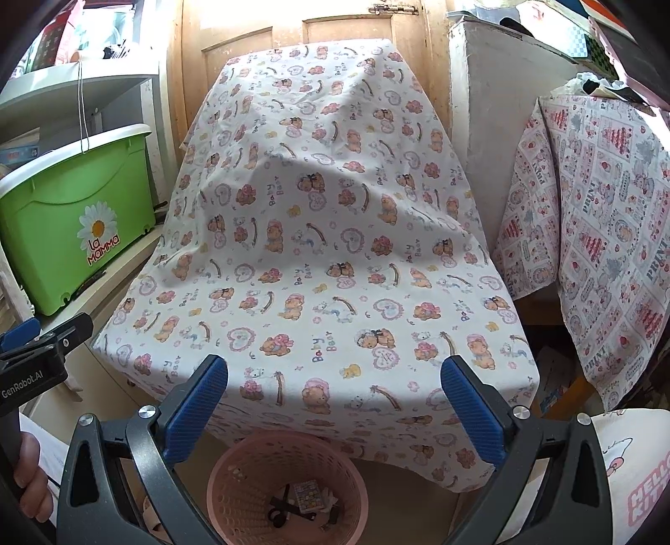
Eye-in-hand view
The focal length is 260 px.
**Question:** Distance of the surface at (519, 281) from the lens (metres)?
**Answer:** About 0.414 m.

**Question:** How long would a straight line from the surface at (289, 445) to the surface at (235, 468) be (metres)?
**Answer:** About 0.107 m.

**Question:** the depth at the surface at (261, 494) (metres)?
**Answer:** About 0.384 m.

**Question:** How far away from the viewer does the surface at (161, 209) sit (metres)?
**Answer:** About 0.563 m.

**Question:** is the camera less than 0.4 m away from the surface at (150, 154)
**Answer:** No.

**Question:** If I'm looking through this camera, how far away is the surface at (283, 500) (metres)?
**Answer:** About 0.405 m.

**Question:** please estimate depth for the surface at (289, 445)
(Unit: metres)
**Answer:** About 0.374 m.

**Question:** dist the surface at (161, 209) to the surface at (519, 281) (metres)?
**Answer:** About 0.871 m.

